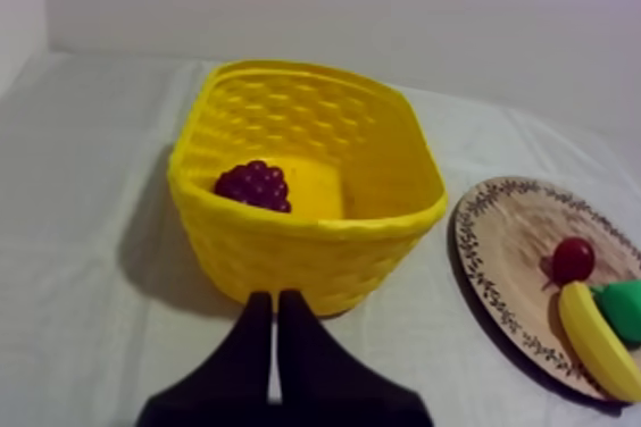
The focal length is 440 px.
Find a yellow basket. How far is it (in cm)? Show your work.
Position in the image: (223, 232)
Endpoints: (168, 165), (445, 211)
Size in the image = sqrt((445 - 168)^2 + (211 - 165)^2) = 281 px
Actual size ≈ 18.5 cm
Distance from the camera = focal length * actual size / size in the image = 440 * 18.5 / 281 = 29.0 cm
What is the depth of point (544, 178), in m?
0.54
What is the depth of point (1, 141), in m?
0.46
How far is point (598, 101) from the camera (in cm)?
67.4
